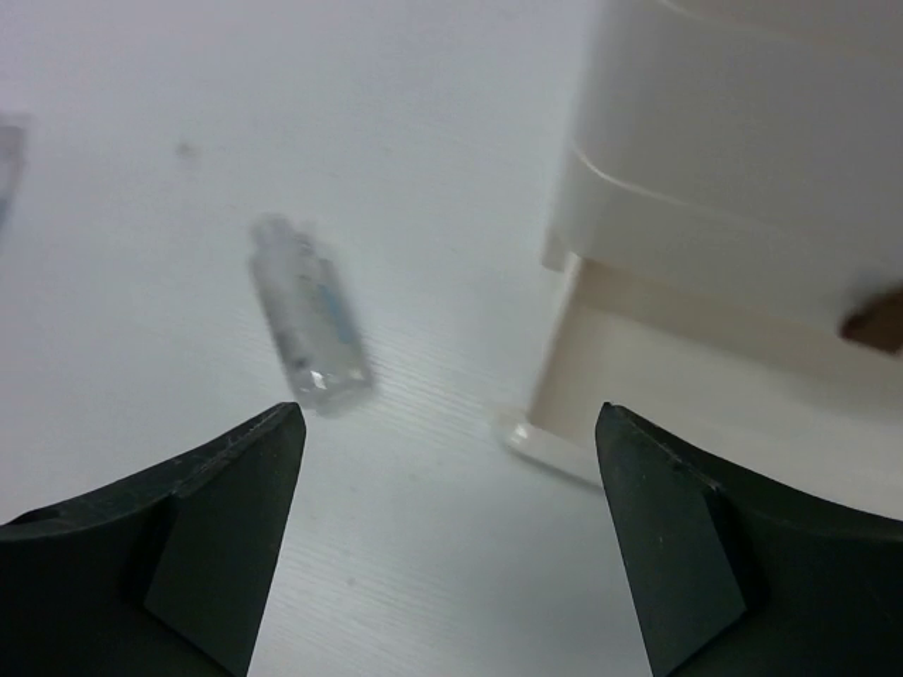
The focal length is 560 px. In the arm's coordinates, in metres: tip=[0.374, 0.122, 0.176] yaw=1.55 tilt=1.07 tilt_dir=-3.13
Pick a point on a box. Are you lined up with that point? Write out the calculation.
Box: at (734, 198)
Going straight down, the gripper lands at: (474, 438)
Error right in the picture ≈ 0.090 m
Error up in the picture ≈ 0.068 m
Picture right, in the arm's axes = (cos(yaw), sin(yaw)) = (cos(1.55), sin(1.55)) = (0.021, 1.000)
Picture up, in the arm's axes = (-sin(yaw), cos(yaw)) = (-1.000, 0.021)
Move = error right * picture right + error up * picture up = 0.090 * (0.021, 1.000) + 0.068 * (-1.000, 0.021) = (-0.066, 0.091) m
Goal = tip + move = (0.374, 0.122) + (-0.066, 0.091) = (0.308, 0.213) m
Distance to move = sqrt((-0.066)^2 + 0.091^2) = 0.112 m
Lined up (within 0.02 m)? 0.112 >= 0.02, so no
